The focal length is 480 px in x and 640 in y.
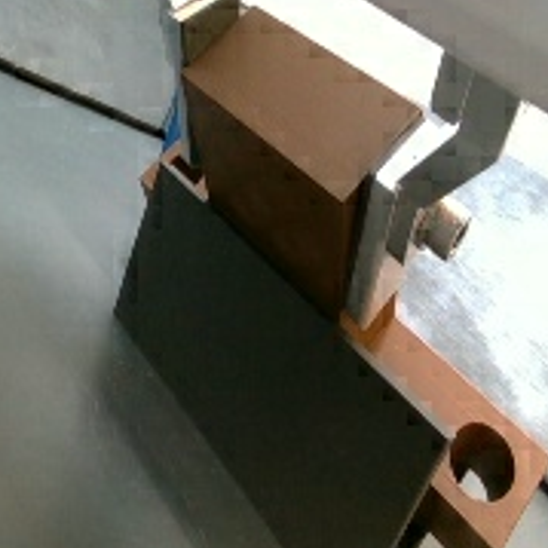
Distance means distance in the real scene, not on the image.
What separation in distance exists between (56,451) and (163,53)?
0.47 metres

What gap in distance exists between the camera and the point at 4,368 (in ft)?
0.42

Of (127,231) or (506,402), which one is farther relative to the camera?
(506,402)

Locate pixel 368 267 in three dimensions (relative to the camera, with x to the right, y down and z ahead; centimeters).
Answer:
(2.2, -0.1, 11.3)

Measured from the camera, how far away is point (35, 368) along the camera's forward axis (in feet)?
0.45

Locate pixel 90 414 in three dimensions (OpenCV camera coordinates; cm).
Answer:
(-5.3, 3.0, 13.4)

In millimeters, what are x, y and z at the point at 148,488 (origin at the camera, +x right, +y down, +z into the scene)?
(-34, 43, 124)

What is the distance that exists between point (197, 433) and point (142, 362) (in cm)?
3.0

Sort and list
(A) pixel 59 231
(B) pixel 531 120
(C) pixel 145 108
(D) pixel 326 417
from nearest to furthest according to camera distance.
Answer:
1. (D) pixel 326 417
2. (A) pixel 59 231
3. (C) pixel 145 108
4. (B) pixel 531 120

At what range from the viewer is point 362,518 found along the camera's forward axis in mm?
123

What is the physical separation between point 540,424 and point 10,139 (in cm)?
35.6

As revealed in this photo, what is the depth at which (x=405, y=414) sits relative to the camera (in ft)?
0.39

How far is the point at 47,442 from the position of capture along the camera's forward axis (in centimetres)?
11.7

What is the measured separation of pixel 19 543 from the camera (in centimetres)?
9.3

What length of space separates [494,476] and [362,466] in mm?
62

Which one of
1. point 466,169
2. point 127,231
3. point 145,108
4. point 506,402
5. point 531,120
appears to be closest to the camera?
point 466,169

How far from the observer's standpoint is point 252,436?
14.4 centimetres

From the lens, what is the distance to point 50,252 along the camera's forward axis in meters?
0.20

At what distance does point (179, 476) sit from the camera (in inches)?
5.30

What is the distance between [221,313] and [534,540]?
0.19 m

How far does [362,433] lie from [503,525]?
52 mm

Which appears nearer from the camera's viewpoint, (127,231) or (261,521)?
(261,521)

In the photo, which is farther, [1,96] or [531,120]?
[531,120]
